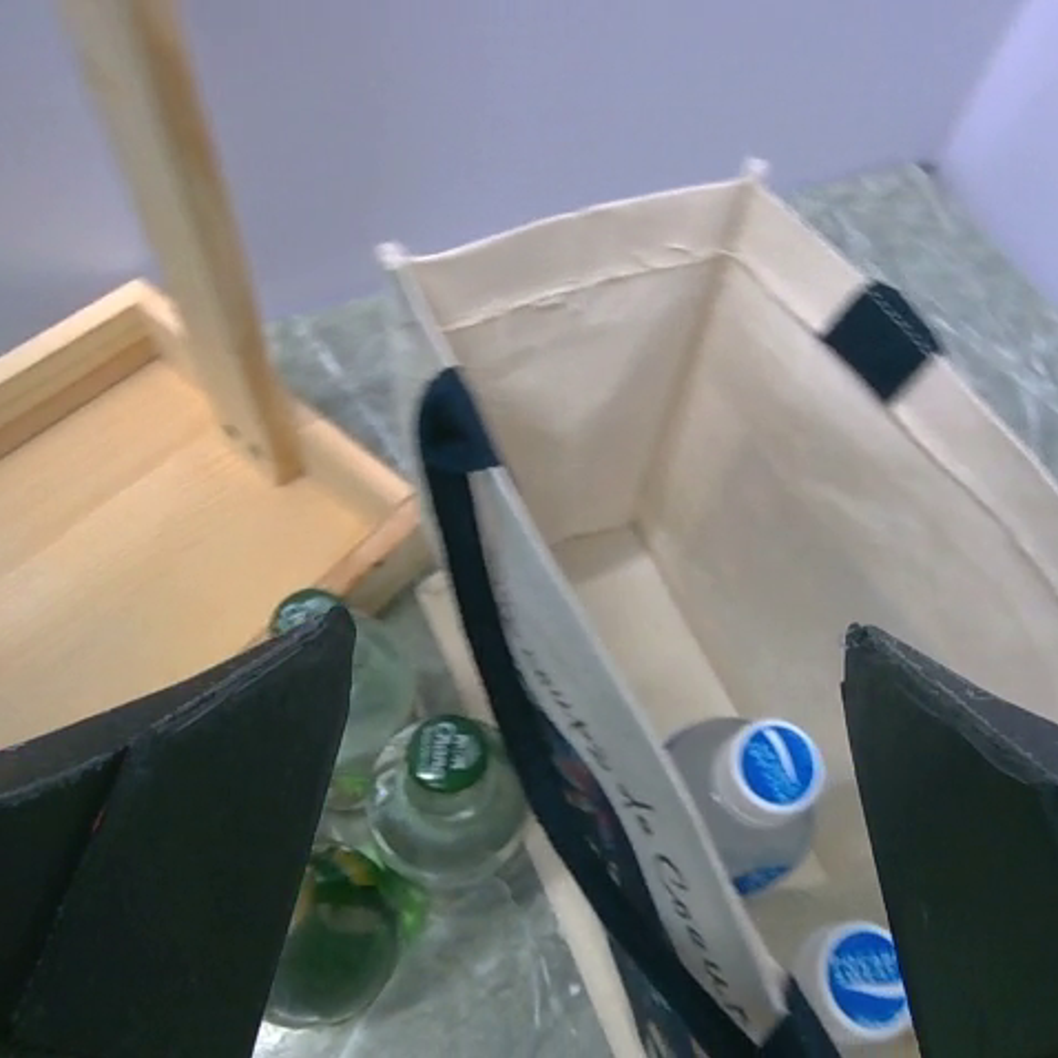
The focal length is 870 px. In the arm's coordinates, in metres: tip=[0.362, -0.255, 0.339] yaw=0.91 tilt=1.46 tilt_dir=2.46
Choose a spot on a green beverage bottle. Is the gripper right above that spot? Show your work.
Green beverage bottle: pixel (448, 813)
Spot straight below the gripper: (487, 933)
Error right in the image ≈ -0.024 m
Error up in the image ≈ 0.018 m
Image right, in the arm's axes = (cos(yaw), sin(yaw)) = (cos(0.91), sin(0.91)) = (0.614, 0.790)
Image up, in the arm's axes = (-sin(yaw), cos(yaw)) = (-0.790, 0.614)
Move = error right × image right + error up × image up = -0.024 × (0.614, 0.790) + 0.018 × (-0.790, 0.614) = (-0.029, -0.008) m
Goal = tip + move = (0.362, -0.255) + (-0.029, -0.008) = (0.333, -0.263) m
Length of the move = √((-0.029)² + (-0.008)²) = 0.030 m
Lined up (within 0.02 m)? 0.030 ≥ 0.02, so no
